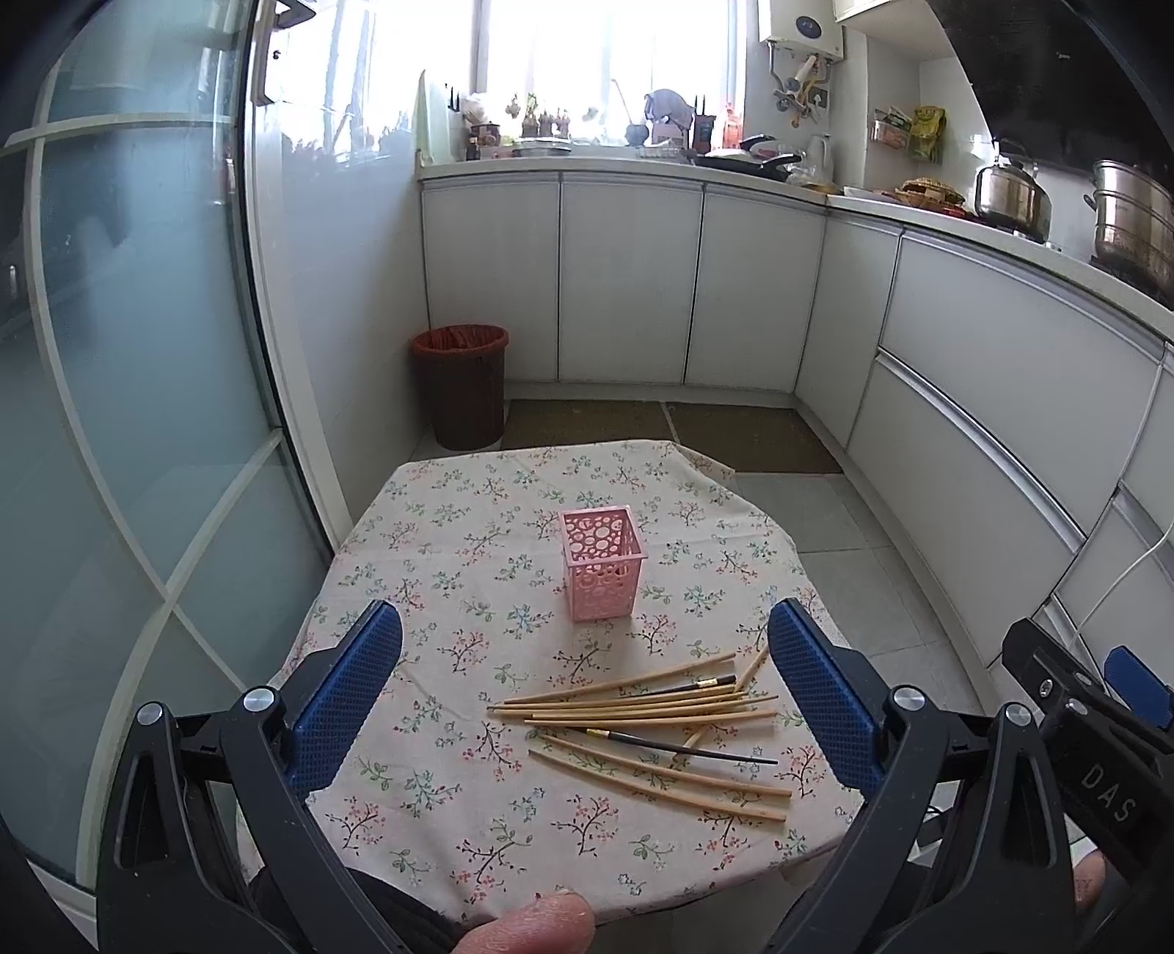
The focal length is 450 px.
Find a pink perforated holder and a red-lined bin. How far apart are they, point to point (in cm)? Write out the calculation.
Pink perforated holder: pixel (602, 563), depth ≈ 42.0 cm
Red-lined bin: pixel (461, 384), depth ≈ 110.1 cm
Offset across the image ≈ 46.3 cm
Depth offset = 110.1 - 42.0 = 68.1 cm
Straight-line distance = sqrt(offset across the image^2 + depth offset^2) = sqrt(46.3^2 + 68.1^2) = 82.3 cm
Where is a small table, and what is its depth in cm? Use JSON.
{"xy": [412, 778], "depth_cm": 31.3}
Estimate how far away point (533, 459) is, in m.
0.712
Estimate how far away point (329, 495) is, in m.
0.553
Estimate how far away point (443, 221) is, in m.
1.094
